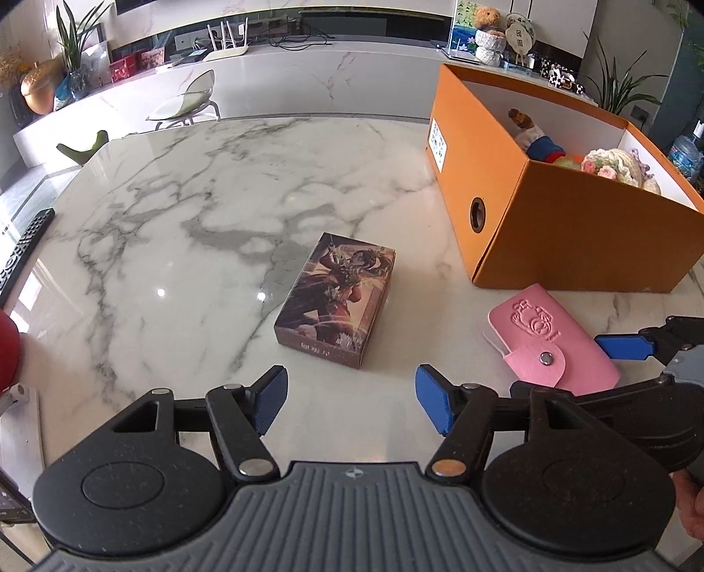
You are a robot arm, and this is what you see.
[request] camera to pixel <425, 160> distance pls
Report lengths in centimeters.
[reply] Roughly 35.3 cm from the viewpoint.
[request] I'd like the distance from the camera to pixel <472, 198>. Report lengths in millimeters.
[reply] Its depth is about 234 mm.
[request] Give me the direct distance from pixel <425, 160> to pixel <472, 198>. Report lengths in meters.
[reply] Just about 0.144 m.
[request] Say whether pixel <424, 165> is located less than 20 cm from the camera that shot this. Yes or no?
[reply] No
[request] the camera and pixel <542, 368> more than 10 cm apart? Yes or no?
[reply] Yes
